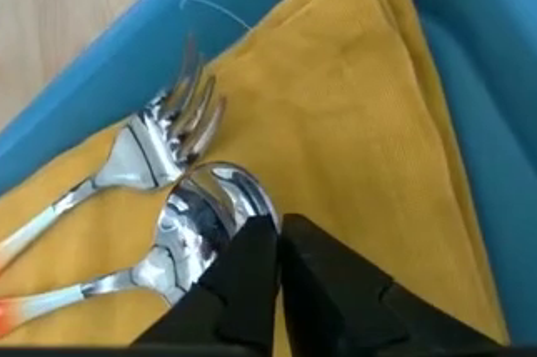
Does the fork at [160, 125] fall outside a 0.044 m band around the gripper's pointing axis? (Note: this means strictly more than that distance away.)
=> No
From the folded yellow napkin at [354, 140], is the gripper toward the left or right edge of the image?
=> Left
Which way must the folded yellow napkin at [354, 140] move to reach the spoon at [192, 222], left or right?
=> Left
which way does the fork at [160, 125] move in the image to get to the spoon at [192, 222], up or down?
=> Down
